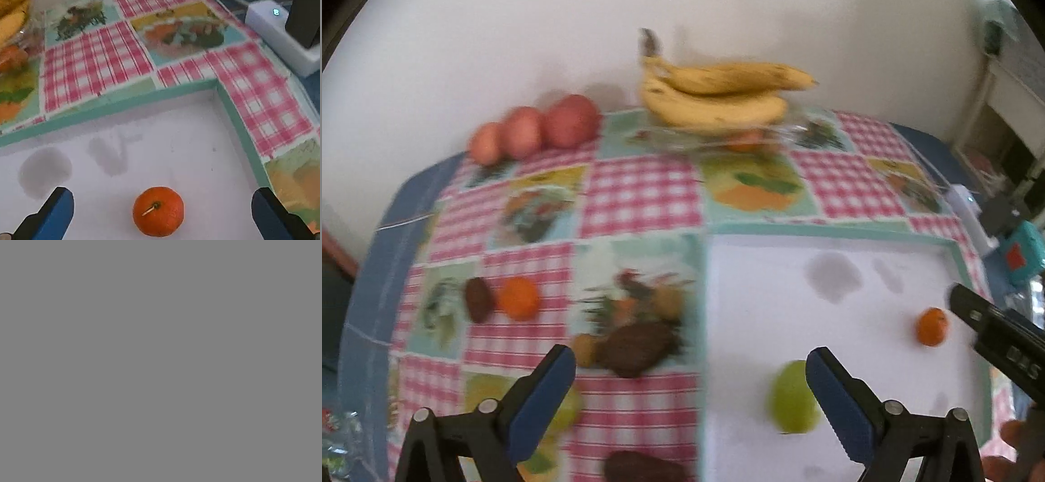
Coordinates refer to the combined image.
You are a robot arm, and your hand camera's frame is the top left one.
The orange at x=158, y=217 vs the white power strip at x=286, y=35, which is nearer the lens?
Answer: The orange
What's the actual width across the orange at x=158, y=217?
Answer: 1.4 inches
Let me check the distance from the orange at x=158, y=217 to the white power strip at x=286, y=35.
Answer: 9.2 inches
